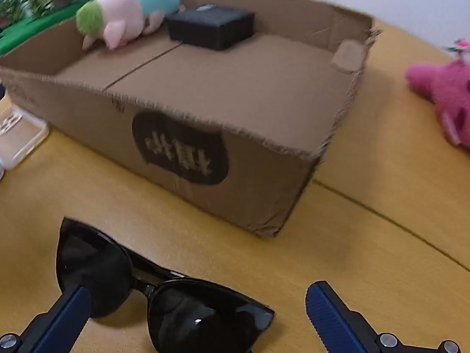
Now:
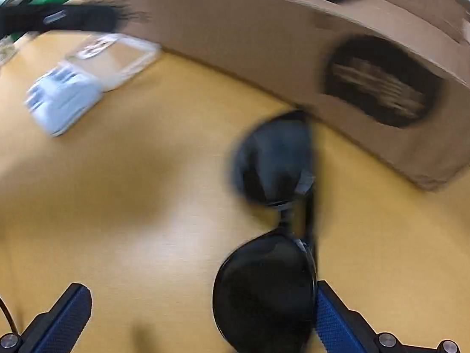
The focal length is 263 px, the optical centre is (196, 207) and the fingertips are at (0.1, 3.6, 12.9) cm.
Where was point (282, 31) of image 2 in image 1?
[104, 116]
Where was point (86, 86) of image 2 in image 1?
out of view
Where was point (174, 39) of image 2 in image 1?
[55, 119]
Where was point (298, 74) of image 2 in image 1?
[128, 148]
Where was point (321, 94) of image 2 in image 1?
[147, 163]
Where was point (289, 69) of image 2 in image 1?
[121, 145]
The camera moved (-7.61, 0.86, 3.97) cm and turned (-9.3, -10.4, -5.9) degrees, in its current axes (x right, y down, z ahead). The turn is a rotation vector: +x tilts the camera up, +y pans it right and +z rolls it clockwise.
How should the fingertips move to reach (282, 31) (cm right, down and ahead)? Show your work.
Same point in image 1: (104, 116)
Lens distortion: too large to triangulate
Depth ≈ 12.2 cm
Right of the camera ≈ 5.0 cm
Down from the camera ≈ -10.3 cm
From the fingertips = (right, down, depth) − fingertips = (5.0, -10.3, 12.2) − (0.1, 3.6, 12.9) = (4.9, -13.9, -0.7) cm
Between the fingers? no
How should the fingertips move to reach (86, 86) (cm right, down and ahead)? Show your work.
Same point in image 1: out of view, so can't triangulate
Depth ≈ 21.8 cm
Right of the camera ≈ -10.6 cm
Down from the camera ≈ -11.7 cm
From the fingertips = (right, down, depth) − fingertips = (-10.6, -11.7, 21.8) − (0.1, 3.6, 12.9) = (-10.7, -15.3, 8.9) cm
Between the fingers? no
